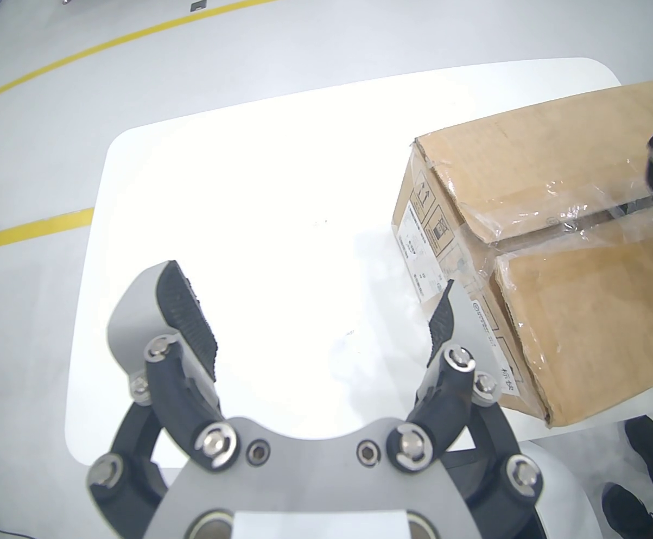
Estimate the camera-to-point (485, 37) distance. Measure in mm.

1348

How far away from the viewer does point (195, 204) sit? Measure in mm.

426

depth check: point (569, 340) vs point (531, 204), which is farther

point (531, 204)

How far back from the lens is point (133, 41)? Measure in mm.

1549

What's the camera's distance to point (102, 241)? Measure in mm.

422

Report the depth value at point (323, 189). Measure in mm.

413

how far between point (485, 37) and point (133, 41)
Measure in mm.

2191

